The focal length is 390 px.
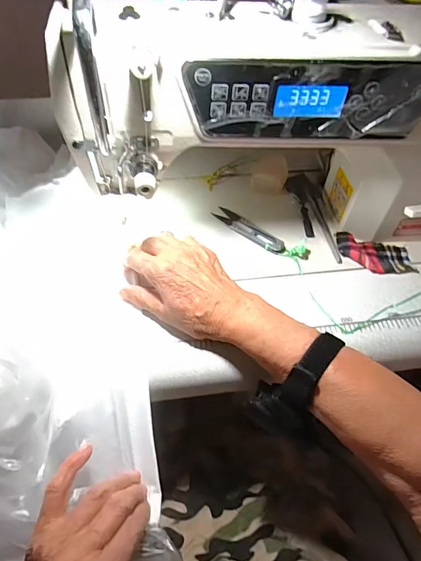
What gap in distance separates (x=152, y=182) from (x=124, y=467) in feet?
0.795

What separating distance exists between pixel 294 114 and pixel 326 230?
17.7 centimetres

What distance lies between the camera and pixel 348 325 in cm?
38.6

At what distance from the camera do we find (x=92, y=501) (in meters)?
0.279

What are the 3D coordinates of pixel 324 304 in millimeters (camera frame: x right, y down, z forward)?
(119, 25, 405)

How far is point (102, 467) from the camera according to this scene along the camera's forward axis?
0.325m

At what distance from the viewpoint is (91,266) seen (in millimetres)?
398

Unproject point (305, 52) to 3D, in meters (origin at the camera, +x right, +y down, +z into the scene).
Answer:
(0.069, -0.166, 0.283)

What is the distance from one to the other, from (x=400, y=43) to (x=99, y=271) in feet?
1.069

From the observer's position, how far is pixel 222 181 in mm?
508

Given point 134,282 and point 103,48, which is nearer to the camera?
point 103,48

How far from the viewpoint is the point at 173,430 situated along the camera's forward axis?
84.0 centimetres

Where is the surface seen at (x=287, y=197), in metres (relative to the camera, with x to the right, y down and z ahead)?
(0.098, -0.105, 0.492)

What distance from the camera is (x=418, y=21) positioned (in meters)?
0.326

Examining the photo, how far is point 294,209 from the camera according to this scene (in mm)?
481

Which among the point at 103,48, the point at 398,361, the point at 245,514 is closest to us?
the point at 103,48

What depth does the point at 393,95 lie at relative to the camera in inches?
12.15

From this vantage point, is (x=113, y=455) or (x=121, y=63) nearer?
(x=121, y=63)

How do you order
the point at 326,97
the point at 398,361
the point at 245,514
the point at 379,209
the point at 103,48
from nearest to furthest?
the point at 103,48 < the point at 326,97 < the point at 398,361 < the point at 379,209 < the point at 245,514

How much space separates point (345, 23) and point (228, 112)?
117 mm

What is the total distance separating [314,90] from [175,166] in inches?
9.46

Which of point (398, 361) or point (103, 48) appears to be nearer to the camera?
point (103, 48)

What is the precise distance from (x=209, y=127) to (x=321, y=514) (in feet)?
1.410
